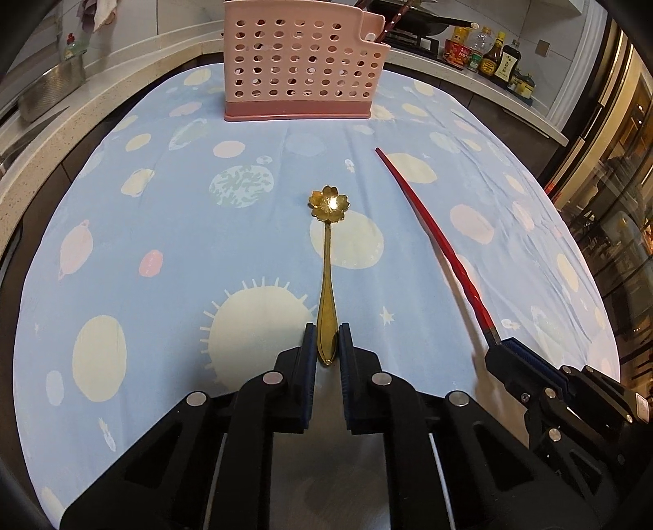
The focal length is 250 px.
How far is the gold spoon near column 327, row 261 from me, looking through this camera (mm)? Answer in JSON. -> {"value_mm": 153}
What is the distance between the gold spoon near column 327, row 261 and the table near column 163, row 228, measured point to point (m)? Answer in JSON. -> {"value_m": 0.116}
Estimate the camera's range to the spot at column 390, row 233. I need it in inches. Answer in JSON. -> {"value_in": 6.8}
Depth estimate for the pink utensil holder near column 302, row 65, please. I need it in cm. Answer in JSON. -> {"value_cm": 19.9}
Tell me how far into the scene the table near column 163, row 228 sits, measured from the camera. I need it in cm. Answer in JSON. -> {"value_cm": 14.6}
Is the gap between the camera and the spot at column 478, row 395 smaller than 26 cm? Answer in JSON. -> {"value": true}
